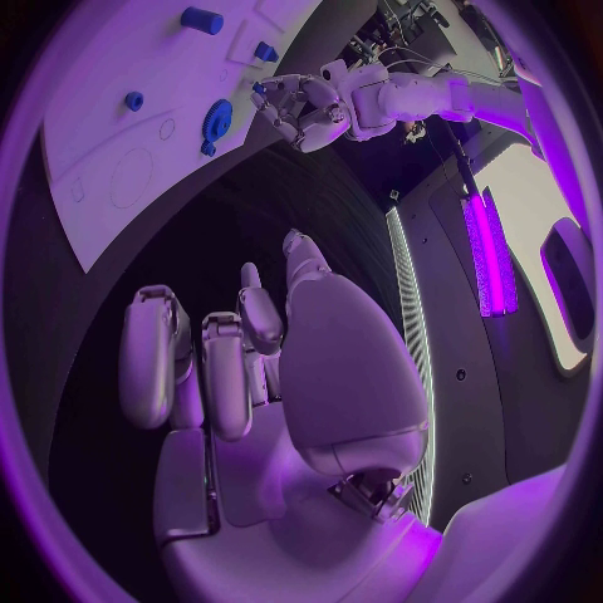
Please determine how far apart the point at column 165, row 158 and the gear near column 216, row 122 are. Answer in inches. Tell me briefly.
Estimated: 3.6 inches.
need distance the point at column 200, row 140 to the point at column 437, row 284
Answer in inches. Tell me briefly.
I'd say 88.8 inches.
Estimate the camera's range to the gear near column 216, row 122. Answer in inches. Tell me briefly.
Roughly 7.4 inches from the viewpoint.
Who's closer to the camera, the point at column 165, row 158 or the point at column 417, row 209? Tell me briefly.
The point at column 165, row 158, I think.
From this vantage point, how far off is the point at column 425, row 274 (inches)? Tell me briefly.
About 69.1 inches from the camera.
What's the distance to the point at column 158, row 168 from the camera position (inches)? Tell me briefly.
Roughly 6.2 inches.
